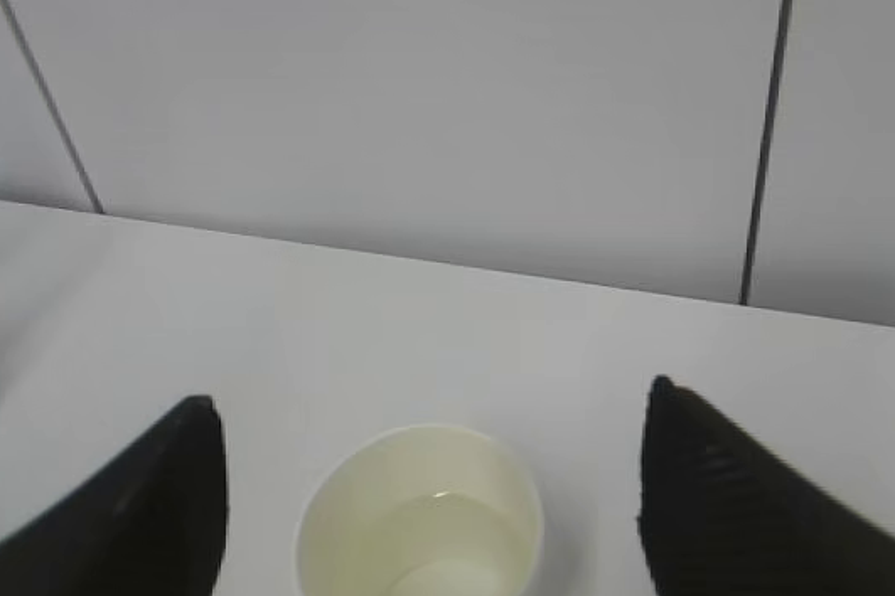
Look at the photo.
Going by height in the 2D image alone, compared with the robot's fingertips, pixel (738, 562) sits lower.
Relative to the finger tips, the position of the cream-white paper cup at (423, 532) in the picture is lower.
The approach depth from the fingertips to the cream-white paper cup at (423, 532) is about 13.1 cm.
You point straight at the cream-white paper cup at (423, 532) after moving 0.1 cm left and 13.9 cm down.
